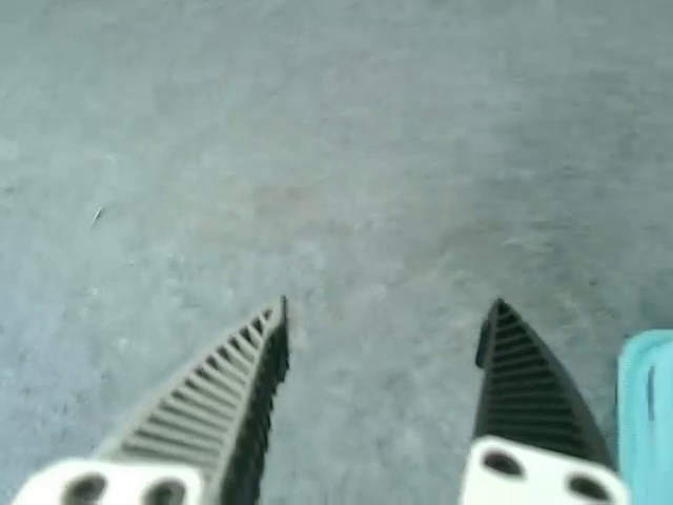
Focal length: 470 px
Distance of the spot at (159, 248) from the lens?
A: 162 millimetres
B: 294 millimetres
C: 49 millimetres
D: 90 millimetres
B
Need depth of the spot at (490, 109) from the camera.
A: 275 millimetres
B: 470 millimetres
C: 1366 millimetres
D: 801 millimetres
A
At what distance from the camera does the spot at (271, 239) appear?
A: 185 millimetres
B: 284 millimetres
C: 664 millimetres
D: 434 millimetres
B
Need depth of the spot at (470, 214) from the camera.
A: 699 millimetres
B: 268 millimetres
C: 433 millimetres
B
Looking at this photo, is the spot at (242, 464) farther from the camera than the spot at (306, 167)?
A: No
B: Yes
A
